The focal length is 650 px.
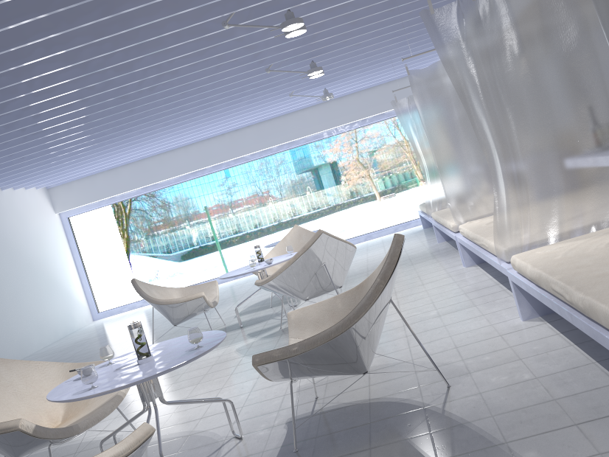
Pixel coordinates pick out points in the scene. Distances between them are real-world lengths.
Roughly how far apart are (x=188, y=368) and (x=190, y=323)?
256cm

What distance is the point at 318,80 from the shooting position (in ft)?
28.9

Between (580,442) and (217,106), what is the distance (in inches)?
282

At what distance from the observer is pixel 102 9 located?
4.05 meters

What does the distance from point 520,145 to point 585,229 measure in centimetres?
61

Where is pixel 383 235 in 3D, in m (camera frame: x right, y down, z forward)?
(1.34, 0.12, 11.14)

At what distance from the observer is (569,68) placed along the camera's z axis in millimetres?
3633

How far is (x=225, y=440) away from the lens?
3270 millimetres

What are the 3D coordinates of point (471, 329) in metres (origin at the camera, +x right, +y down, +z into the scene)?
(1.00, 0.60, 3.88)

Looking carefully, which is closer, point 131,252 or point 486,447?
point 486,447

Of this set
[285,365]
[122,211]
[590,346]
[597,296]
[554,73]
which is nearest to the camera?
[597,296]

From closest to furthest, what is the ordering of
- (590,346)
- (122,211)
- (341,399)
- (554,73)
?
(590,346)
(341,399)
(554,73)
(122,211)

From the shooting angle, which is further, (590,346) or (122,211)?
(122,211)

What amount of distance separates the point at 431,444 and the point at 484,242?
2259 mm

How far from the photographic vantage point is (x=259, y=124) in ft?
36.3

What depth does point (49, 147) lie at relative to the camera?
7775 mm

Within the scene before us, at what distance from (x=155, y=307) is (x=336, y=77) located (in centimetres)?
447

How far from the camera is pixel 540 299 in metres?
3.06

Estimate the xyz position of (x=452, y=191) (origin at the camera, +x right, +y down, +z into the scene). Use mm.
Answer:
(1350, -340, 5929)

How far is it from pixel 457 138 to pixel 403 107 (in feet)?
7.48

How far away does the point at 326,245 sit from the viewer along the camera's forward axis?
5.26 m

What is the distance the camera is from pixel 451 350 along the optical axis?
141 inches

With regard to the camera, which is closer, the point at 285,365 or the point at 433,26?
the point at 285,365
